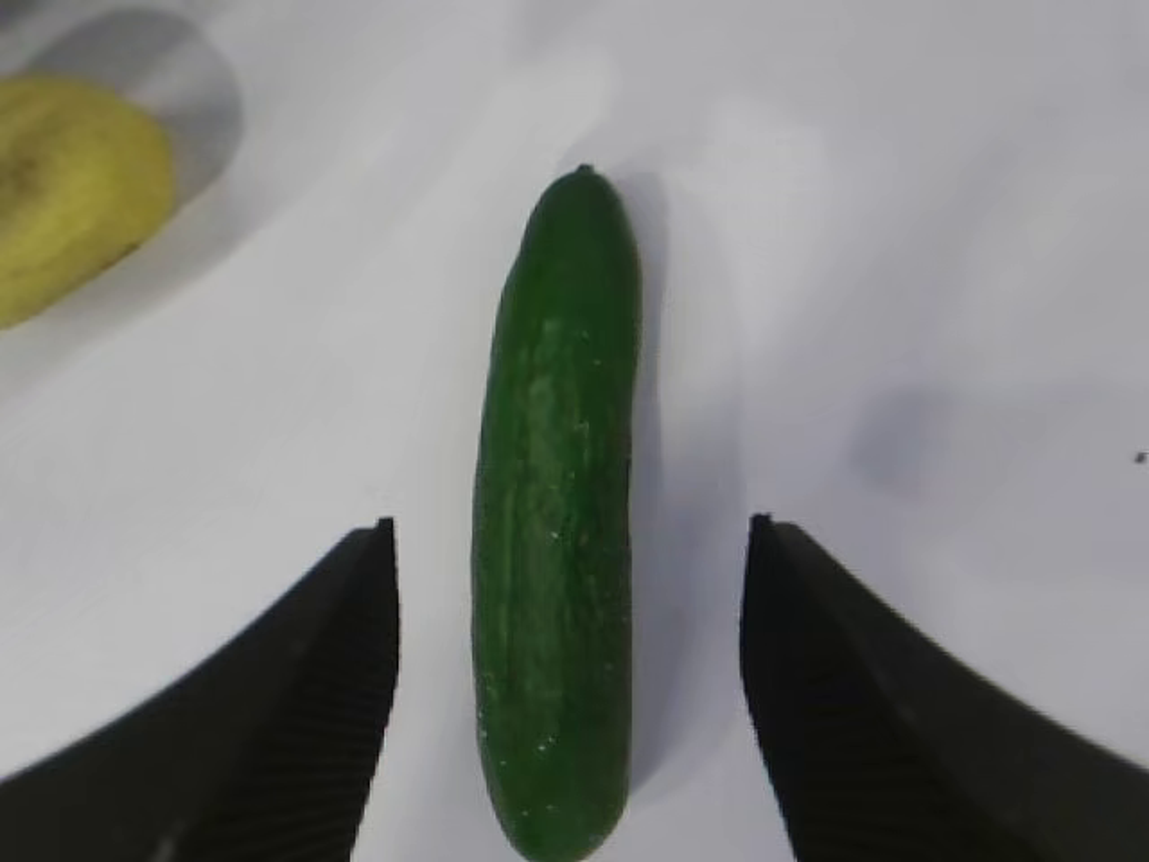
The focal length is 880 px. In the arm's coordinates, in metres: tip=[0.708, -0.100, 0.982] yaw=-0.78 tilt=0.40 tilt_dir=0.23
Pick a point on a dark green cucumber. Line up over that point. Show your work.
Dark green cucumber: pixel (552, 476)
Going straight down, the gripper lands at: (450, 439)
Offset right in the picture ≈ 0.020 m
Offset up in the picture ≈ -0.004 m
Picture right, in the arm's axes = (cos(yaw), sin(yaw)) = (cos(-0.78), sin(-0.78)) = (0.711, -0.703)
Picture up, in the arm's axes = (-sin(yaw), cos(yaw)) = (0.703, 0.711)
Move = offset right × picture right + offset up × picture up = 0.020 × (0.711, -0.703) + (-0.004) × (0.703, 0.711) = (0.011, -0.017) m
New position = tip + move = (0.708, -0.100) + (0.011, -0.017) = (0.719, -0.117) m
Length of the move = √(0.011² + (-0.017)²) = 0.02025 m
Lined up before the move (within 0.02 m)? 0.02025 ≥ 0.02, so no
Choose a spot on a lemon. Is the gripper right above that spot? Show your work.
Lemon: pixel (85, 160)
Going straight down, the gripper lands at: (450, 439)
Offset right in the picture ≈ -0.085 m
Offset up in the picture ≈ 0.073 m
Picture right, in the arm's axes = (cos(yaw), sin(yaw)) = (cos(-0.78), sin(-0.78)) = (0.711, -0.703)
Picture up, in the arm's axes = (-sin(yaw), cos(yaw)) = (0.703, 0.711)
Move = offset right × picture right + offset up × picture up = -0.085 × (0.711, -0.703) + 0.073 × (0.703, 0.711) = (-0.009, 0.112) m
New position = tip + move = (0.708, -0.100) + (-0.009, 0.112) = (0.699, 0.012) m
Length of the move = √((-0.009)² + 0.112²) = 0.112 m
Lined up (within 0.02 m)? 0.112 ≥ 0.02, so no
